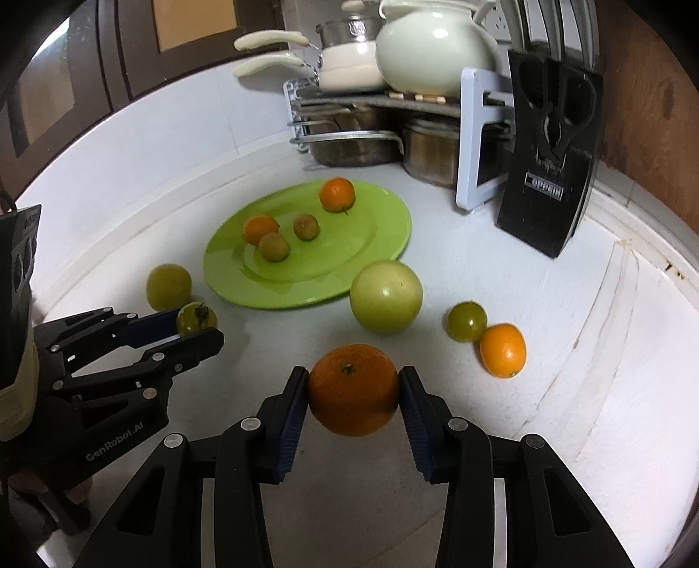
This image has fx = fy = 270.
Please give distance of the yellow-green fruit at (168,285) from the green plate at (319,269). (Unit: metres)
0.143
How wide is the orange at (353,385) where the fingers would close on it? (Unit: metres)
0.037
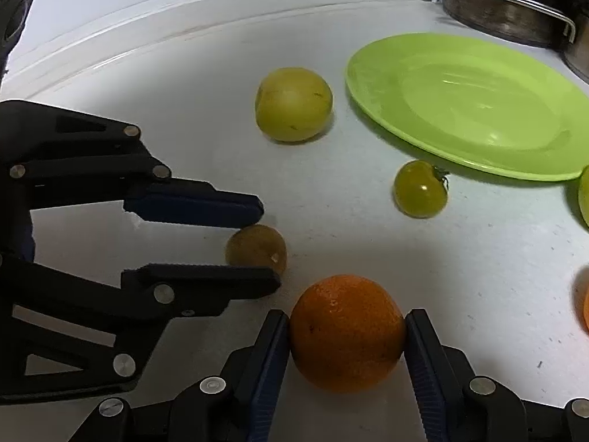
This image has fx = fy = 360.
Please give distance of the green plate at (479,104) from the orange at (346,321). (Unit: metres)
0.223
